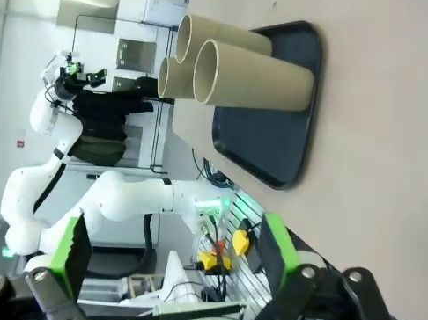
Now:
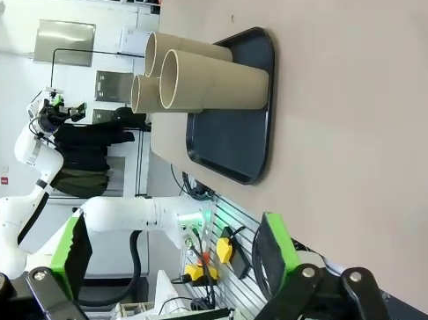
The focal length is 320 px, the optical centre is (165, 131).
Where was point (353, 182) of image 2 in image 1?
[394, 211]
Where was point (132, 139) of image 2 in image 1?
[151, 109]
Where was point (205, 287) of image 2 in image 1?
[217, 277]
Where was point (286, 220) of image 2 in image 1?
[316, 234]
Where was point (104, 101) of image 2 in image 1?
[125, 69]
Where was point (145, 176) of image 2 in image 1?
[162, 147]
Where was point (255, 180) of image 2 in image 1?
[288, 186]
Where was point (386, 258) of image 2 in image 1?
[415, 296]
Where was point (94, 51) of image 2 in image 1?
[118, 19]
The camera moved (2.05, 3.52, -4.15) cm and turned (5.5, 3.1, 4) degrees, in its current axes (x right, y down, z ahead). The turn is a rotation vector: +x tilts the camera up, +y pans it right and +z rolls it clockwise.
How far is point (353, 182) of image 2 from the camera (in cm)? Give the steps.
Same point in image 1: (394, 211)
Lens distortion: too large to triangulate
Depth by eye ≈ 31.1 cm
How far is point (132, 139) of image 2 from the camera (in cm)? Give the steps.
Same point in image 1: (151, 109)
Lens distortion: small
Without the rotation = (151, 109) rotated by (-5.5, -3.1, -4) degrees = (133, 141)
Parallax in y = 141 − 139 = 2 px, too small to triangulate
Depth by eye ≈ 410.1 cm
